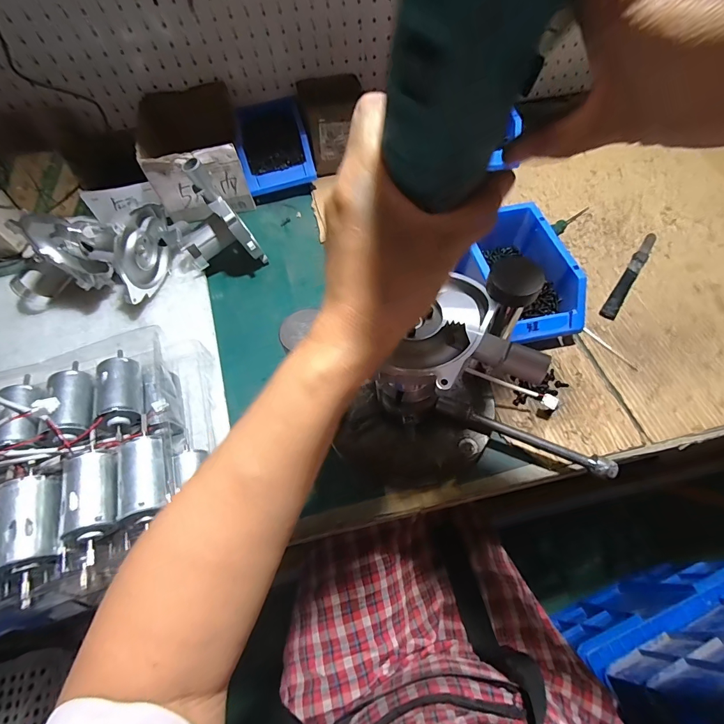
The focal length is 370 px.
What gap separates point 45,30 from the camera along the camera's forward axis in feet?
1.786

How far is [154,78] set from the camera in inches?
24.36

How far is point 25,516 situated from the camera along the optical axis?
32.1 cm

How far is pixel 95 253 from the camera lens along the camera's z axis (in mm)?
533

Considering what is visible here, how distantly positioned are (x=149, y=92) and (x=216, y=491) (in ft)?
2.423

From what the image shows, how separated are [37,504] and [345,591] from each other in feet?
1.041

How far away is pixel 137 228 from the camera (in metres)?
0.490

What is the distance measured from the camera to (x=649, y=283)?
0.520 m

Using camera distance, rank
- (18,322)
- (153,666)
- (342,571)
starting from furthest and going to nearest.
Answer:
(18,322)
(342,571)
(153,666)

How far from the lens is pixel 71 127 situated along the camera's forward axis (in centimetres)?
64.6

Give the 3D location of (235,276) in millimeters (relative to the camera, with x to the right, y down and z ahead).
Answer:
(-190, -129, 563)

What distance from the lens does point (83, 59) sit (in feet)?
1.905

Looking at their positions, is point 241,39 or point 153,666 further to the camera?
point 241,39

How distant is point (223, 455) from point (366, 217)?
143 millimetres

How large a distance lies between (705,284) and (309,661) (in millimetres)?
694

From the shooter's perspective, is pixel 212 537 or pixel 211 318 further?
pixel 211 318

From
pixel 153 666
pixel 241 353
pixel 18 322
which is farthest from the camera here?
pixel 18 322

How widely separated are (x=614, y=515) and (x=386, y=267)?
1.181 metres

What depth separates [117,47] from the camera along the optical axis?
57.7 centimetres

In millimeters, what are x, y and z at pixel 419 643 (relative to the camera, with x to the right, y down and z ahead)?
(66, 326, 434)

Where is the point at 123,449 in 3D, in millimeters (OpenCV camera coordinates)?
(-220, 80, 346)

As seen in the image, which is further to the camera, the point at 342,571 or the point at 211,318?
the point at 211,318

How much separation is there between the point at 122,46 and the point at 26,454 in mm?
616
